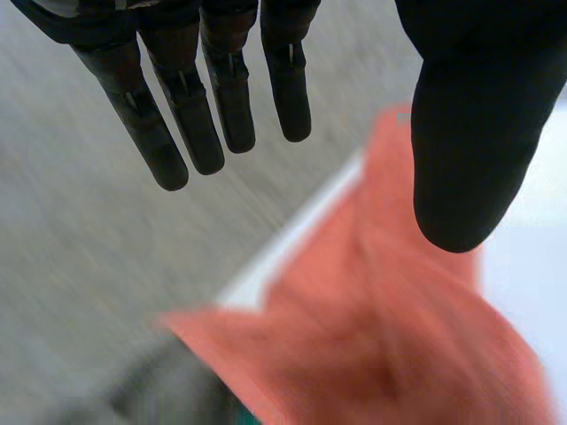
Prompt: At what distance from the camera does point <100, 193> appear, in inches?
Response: 22.6

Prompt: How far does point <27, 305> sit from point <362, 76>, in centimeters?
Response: 75.7

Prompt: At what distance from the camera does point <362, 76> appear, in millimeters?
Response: 756

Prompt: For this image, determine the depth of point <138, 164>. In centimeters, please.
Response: 59.4

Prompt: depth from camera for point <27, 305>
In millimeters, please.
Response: 540

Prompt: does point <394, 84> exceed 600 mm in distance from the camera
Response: Yes

